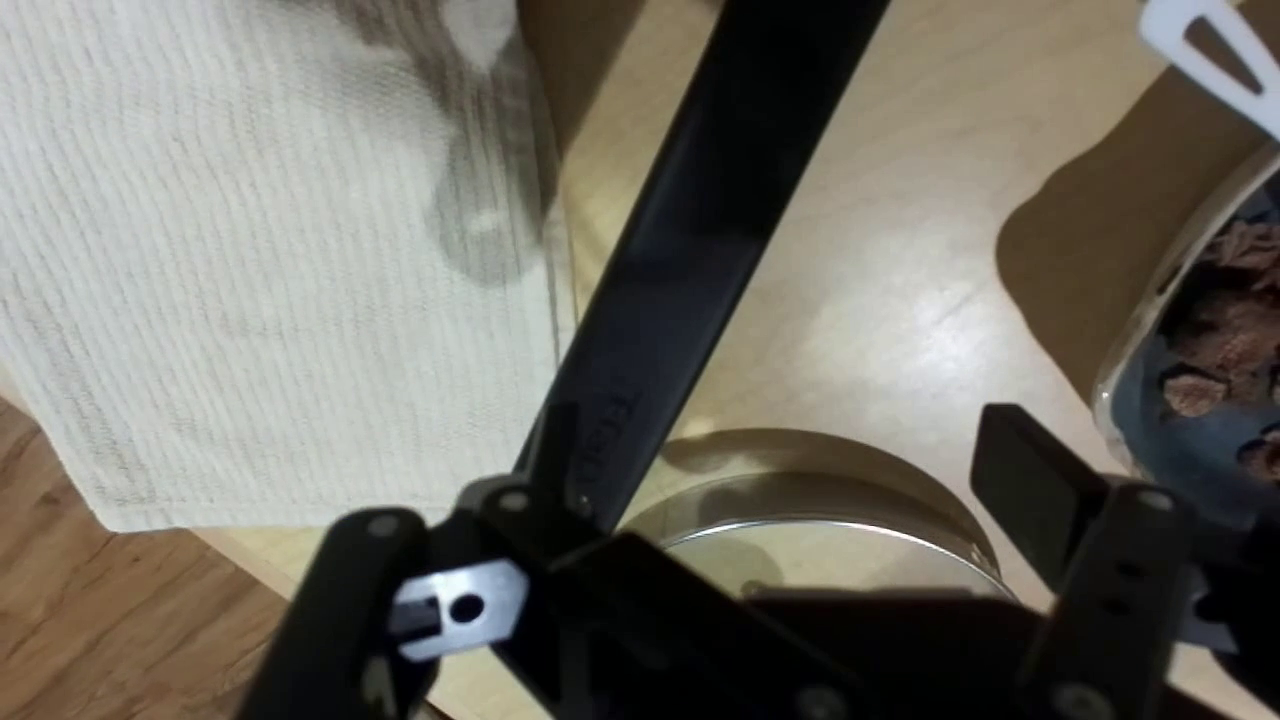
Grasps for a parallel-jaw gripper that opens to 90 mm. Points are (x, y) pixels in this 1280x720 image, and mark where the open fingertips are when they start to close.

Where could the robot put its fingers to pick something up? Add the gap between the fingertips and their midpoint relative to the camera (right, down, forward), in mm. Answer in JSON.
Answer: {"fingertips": [[827, 439], [836, 529]], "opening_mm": 43, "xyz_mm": [71, 47, 278]}

